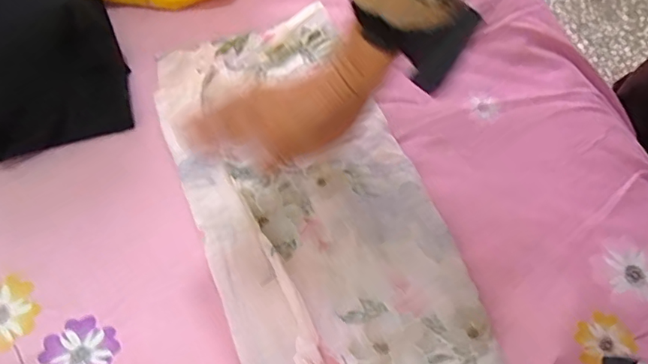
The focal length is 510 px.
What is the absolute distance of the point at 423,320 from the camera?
0.43 metres

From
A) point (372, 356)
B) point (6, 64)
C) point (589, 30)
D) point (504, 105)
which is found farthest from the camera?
point (589, 30)

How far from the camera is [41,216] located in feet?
1.59

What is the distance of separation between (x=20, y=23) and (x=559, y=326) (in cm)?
57.2

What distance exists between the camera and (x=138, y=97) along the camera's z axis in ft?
1.77

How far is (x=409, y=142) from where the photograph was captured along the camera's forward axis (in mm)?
517

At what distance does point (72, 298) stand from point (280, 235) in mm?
193

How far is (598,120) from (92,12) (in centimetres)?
52.6

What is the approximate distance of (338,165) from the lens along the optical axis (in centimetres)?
49.9

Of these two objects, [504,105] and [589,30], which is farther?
[589,30]

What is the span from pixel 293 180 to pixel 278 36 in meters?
0.16

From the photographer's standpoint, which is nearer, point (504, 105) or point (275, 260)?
point (275, 260)

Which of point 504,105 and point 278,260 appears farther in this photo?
point 504,105

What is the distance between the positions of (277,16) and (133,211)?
0.26 meters

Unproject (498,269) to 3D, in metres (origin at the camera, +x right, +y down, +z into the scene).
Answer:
(0.157, 0.079, 0.465)

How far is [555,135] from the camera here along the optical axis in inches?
21.09

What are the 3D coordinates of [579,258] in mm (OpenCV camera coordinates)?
(236, 71, 479)

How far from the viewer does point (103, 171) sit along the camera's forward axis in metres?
0.52

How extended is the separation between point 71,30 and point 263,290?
0.32 metres

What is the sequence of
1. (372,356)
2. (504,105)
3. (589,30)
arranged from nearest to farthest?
(372,356) → (504,105) → (589,30)

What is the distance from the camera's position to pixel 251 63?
54.3cm

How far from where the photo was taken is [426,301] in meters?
0.44

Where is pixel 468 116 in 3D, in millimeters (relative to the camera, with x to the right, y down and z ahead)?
(150, -68, 539)
